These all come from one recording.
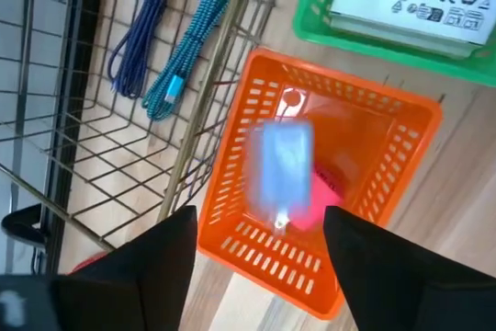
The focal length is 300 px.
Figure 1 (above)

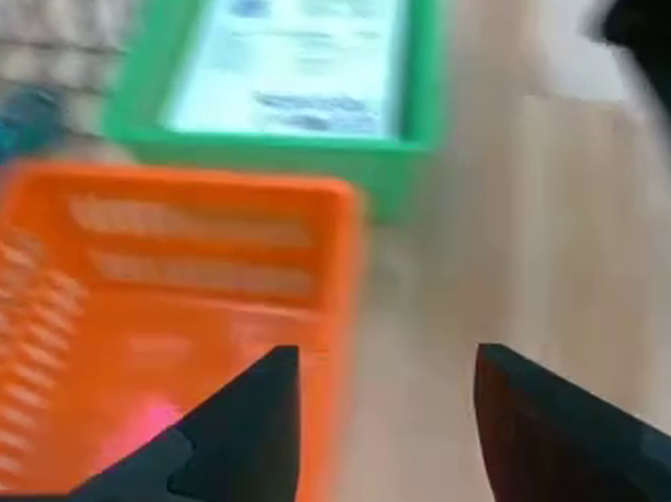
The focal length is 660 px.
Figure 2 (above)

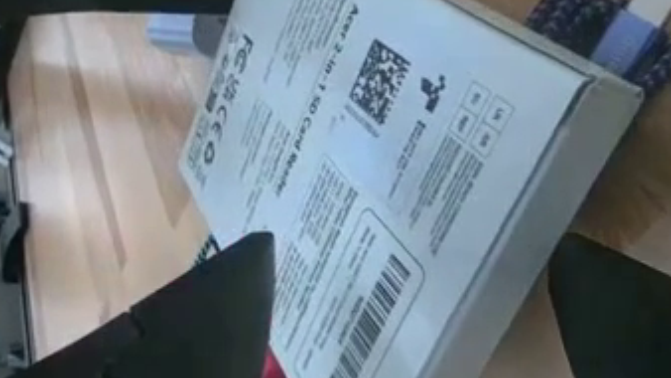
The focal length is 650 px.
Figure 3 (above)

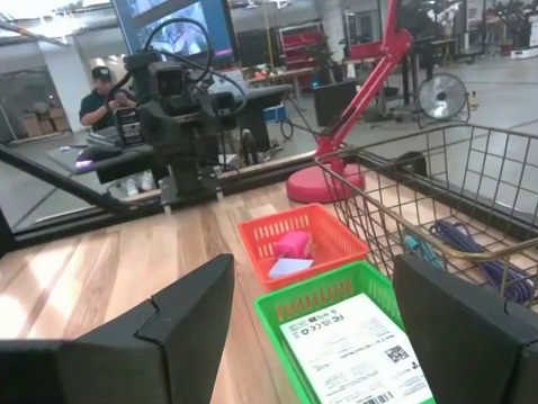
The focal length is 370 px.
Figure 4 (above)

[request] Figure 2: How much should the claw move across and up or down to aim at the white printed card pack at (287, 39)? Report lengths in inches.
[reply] Shift it 1.2 in left and 1.9 in up.
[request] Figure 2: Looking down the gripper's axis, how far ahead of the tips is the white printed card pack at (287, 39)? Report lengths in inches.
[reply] The white printed card pack at (287, 39) is 7.3 in ahead.
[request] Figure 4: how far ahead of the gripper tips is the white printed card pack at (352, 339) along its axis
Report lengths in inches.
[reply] 5.3 in.
